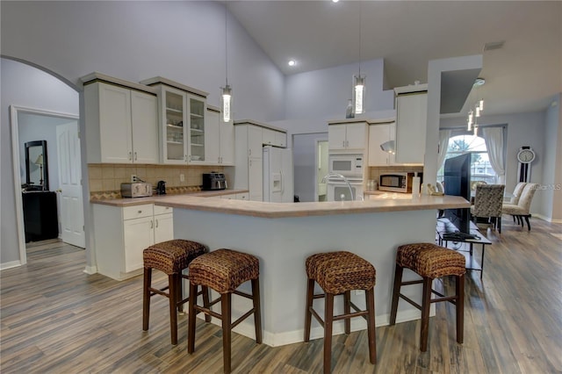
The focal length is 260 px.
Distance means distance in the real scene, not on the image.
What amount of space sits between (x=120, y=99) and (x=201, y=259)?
8.18ft

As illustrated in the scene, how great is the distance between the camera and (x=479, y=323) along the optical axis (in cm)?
215

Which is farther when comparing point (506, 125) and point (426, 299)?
point (506, 125)

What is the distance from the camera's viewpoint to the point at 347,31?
199 inches

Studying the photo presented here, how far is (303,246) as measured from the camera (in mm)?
1877

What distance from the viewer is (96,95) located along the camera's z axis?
2.94 meters

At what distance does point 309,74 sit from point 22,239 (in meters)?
6.36

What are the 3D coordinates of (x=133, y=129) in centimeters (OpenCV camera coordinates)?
(-184, -72, 329)

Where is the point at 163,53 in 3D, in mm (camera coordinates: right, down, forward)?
(-1766, -2004, 3969)

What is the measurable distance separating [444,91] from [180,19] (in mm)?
4047

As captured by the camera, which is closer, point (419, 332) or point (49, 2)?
point (419, 332)

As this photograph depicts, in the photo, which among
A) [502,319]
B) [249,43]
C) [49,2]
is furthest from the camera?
[249,43]

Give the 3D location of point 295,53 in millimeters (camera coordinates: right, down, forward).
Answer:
(334, -3069, 6078)

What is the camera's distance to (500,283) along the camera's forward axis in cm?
294

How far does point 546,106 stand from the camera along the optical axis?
6668 mm

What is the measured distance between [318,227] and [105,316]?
2.00m

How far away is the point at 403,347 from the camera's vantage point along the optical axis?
6.05 feet

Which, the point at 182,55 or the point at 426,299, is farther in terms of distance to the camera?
the point at 182,55

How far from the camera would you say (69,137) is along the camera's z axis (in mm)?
4160

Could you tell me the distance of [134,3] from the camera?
139 inches

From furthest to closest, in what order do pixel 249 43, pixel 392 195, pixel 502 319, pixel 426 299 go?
pixel 249 43 → pixel 392 195 → pixel 502 319 → pixel 426 299

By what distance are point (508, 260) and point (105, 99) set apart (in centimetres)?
560

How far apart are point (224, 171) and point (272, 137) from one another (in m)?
1.33
